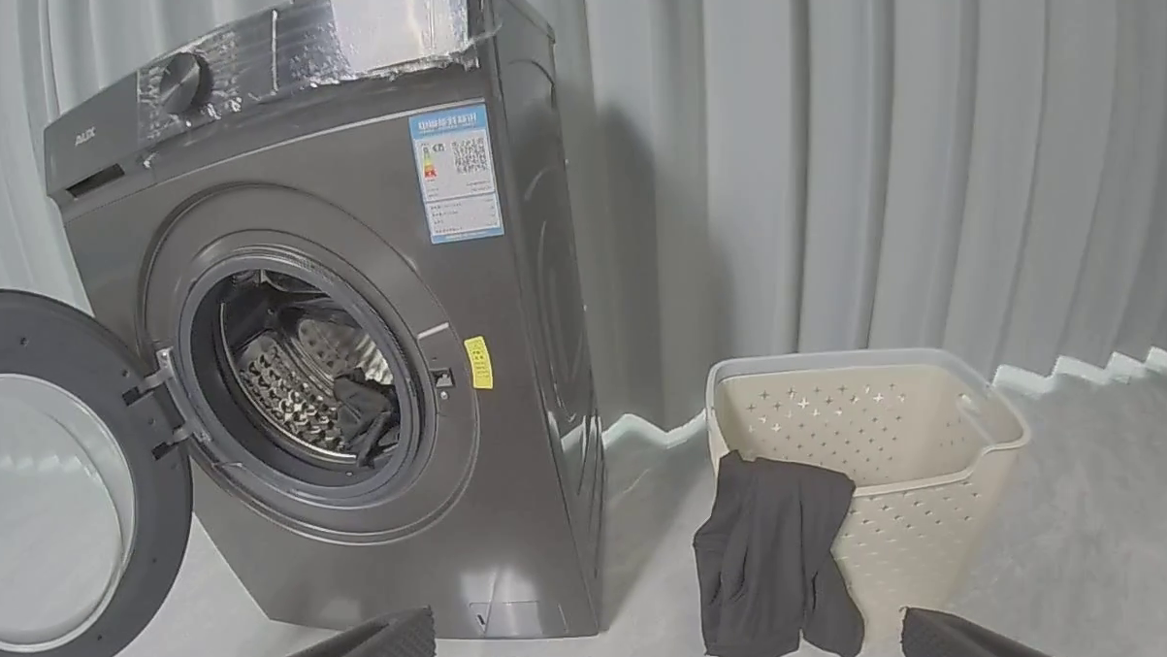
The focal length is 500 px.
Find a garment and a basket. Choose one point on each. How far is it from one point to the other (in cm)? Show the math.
Garment: pixel (774, 560), depth ~ 50.2 cm
Basket: pixel (935, 460), depth ~ 72.9 cm
Gap across the image ~ 32.2 cm
Depth gap = 72.9 - 50.2 = 22.7 cm
Distance = sqrt(gap across the image**2 + depth gap**2) = sqrt(32.2**2 + 22.7**2) = 39.4 cm
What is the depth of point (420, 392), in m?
0.50
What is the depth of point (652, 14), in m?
0.77
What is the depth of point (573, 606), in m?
0.66
